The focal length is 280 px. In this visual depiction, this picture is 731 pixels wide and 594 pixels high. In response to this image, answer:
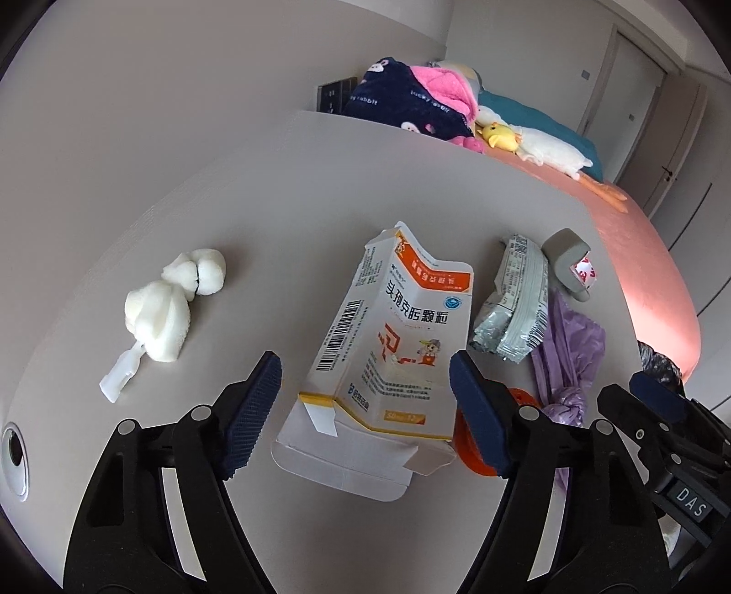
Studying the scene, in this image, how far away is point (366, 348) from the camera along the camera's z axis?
115 mm

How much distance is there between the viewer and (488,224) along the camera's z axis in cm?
24.2

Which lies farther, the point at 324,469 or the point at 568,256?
the point at 568,256

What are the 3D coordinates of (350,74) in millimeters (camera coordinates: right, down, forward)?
(-37, -465, 478)

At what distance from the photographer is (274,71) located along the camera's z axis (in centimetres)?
27.9

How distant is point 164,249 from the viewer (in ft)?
0.570

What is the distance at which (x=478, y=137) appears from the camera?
1.205 m

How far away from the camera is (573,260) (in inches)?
5.82

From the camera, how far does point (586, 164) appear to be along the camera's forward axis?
1147 millimetres

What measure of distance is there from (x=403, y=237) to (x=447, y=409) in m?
0.099

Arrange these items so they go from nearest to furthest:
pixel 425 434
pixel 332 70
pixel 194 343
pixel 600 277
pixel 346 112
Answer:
1. pixel 425 434
2. pixel 194 343
3. pixel 600 277
4. pixel 332 70
5. pixel 346 112

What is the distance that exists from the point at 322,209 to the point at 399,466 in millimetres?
189

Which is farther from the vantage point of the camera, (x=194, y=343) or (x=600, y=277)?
(x=600, y=277)

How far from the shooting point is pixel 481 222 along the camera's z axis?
0.792 ft

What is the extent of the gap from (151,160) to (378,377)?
10.36 inches

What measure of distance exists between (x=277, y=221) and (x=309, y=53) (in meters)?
0.339

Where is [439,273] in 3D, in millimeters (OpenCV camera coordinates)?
(45, -10, 170)

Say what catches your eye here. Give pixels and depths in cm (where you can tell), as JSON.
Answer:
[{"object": "purple plastic bag", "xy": [566, 347], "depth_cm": 15.2}, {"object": "grey corner guard", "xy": [571, 264], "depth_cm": 14.9}, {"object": "grey table", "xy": [228, 204], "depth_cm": 21.3}, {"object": "orange cap", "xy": [470, 443]}, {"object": "small plastic vial", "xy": [118, 374]}]
